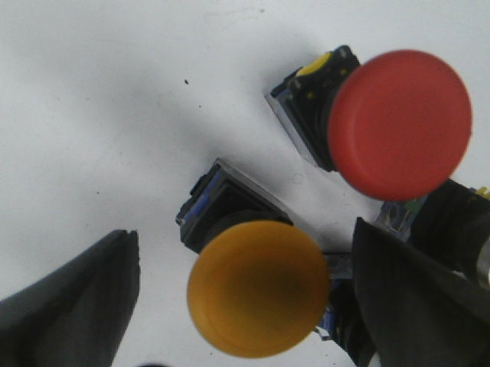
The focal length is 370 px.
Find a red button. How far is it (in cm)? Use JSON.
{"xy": [400, 121], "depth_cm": 9.4}
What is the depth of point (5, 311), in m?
0.070
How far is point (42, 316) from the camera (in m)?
0.070
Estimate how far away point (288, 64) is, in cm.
16.0
